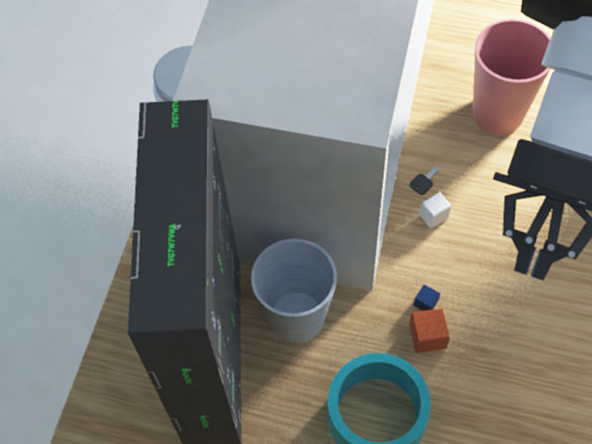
more remote of the surface at column 37, row 88 and the cube at column 429, row 330 ... surface at column 37, row 88
the cup at column 511, row 60 depth (inches) ... 40.9
point-to-point distance the cube at column 429, row 330–the cup at column 511, row 60 (inches) ... 12.8
depth reading for the surface at column 358, row 108 (inches) ... 30.0
